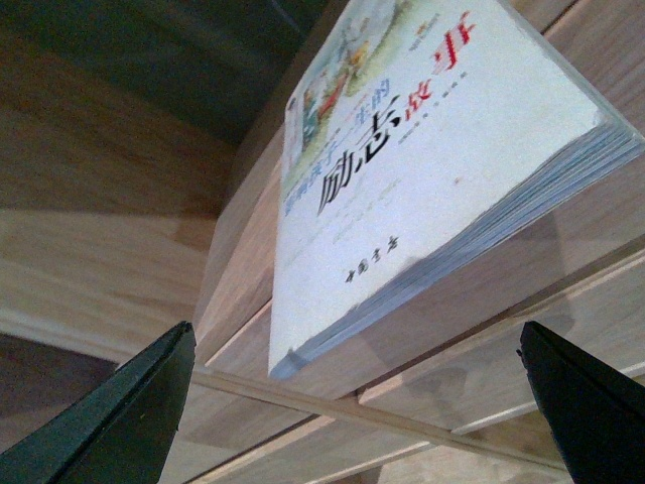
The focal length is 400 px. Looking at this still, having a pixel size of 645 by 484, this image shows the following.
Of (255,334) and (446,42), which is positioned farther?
(255,334)

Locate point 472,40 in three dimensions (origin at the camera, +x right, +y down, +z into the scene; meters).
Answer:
(0.046, -0.063, 0.121)

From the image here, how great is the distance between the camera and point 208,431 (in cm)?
44.4

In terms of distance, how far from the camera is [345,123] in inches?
7.25

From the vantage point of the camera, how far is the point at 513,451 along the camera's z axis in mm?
520

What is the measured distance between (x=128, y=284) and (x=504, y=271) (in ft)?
0.957

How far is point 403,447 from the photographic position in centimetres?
49.9

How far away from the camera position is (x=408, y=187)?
0.410ft

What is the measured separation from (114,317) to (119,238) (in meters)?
0.081

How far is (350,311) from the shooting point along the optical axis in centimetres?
12.9

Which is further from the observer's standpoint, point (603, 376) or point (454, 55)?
point (454, 55)

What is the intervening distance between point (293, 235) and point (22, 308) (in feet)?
0.740

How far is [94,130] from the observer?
427 millimetres

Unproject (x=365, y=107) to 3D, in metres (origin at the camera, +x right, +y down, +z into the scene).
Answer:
(0.018, -0.060, 0.172)

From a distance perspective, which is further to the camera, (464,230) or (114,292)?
(114,292)

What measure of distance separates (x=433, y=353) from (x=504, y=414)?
15.7 centimetres

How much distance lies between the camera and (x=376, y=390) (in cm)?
37.7

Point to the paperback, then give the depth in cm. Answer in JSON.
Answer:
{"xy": [423, 170], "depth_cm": 12.1}
